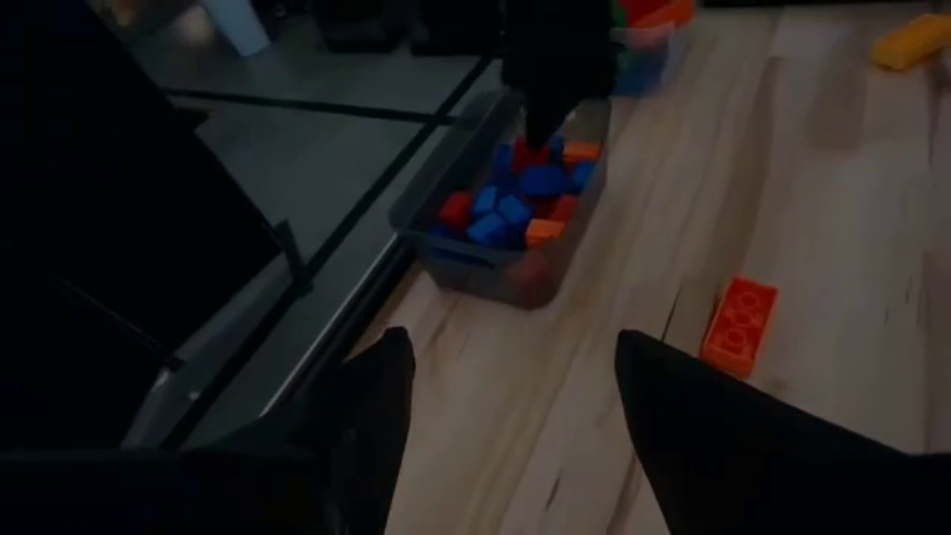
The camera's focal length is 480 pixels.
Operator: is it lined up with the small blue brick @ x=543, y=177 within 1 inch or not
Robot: no
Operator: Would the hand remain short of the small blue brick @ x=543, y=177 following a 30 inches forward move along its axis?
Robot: no
